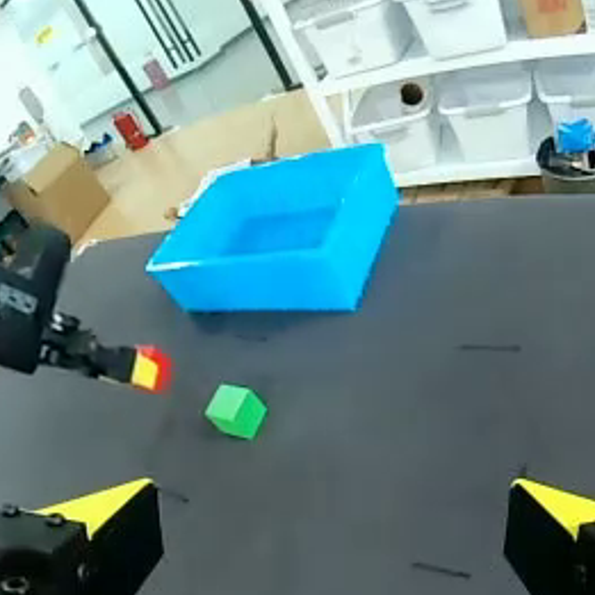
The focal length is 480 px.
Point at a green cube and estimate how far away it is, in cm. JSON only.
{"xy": [238, 406], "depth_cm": 35.2}
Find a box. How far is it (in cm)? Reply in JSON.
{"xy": [276, 256], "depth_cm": 39.2}
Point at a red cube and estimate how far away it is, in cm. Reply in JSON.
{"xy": [149, 368], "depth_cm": 35.3}
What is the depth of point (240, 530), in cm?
31.1
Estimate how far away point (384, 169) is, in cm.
45.8
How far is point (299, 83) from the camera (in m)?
3.47
